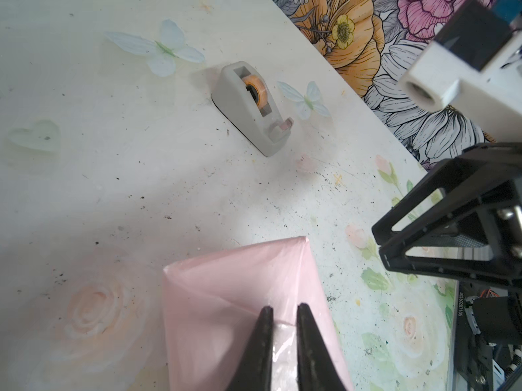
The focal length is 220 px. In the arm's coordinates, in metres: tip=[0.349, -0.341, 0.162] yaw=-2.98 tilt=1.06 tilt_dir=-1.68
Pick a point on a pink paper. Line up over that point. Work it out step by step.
Pink paper: at (220, 286)
Going straight down, the gripper lands at: (275, 321)
Error right in the picture ≈ -0.026 m
Error up in the picture ≈ 0.012 m
Picture right, in the arm's axes = (cos(yaw), sin(yaw)) = (cos(-2.98), sin(-2.98)) = (-0.987, -0.161)
Picture up, in the arm's axes = (-sin(yaw), cos(yaw)) = (0.161, -0.987)
Move = error right × picture right + error up × picture up = -0.026 × (-0.987, -0.161) + 0.012 × (0.161, -0.987) = (0.028, -0.008) m
Goal = tip + move = (0.349, -0.341) + (0.028, -0.008) = (0.377, -0.349) m
Length of the move = √(0.028² + (-0.008)²) = 0.029 m
Already lined up (within 0.02 m)? 0.029 ≥ 0.02, so no
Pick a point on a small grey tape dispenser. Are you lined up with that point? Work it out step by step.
Small grey tape dispenser: at (242, 98)
Going straight down, the gripper lands at: (275, 321)
Error right in the picture ≈ -0.012 m
Error up in the picture ≈ 0.239 m
Picture right, in the arm's axes = (cos(yaw), sin(yaw)) = (cos(-2.98), sin(-2.98)) = (-0.987, -0.161)
Picture up, in the arm's axes = (-sin(yaw), cos(yaw)) = (0.161, -0.987)
Move = error right × picture right + error up × picture up = -0.012 × (-0.987, -0.161) + 0.239 × (0.161, -0.987) = (0.050, -0.234) m
Goal = tip + move = (0.349, -0.341) + (0.050, -0.234) = (0.399, -0.575) m
Length of the move = √(0.050² + (-0.234)²) = 0.239 m
Lined up (within 0.02 m)? 0.239 ≥ 0.02, so no
